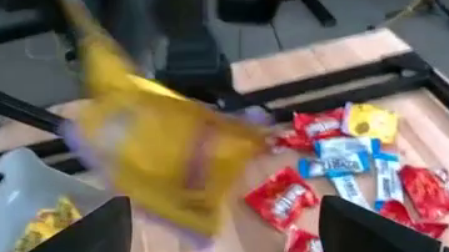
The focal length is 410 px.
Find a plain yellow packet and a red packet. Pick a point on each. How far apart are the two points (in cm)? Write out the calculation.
Plain yellow packet: at (175, 149), depth: about 12.0 cm
Red packet: at (278, 200), depth: about 53.3 cm
Difference across the image: about 13.8 cm
Depth difference = 53.3 - 12.0 = 41.3 cm
Total distance = sqrt(difference across the image^2 + depth difference^2) = sqrt(13.8^2 + 41.3^2) = 43.5 cm
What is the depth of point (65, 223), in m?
0.524
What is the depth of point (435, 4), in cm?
233.7
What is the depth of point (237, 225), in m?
0.524
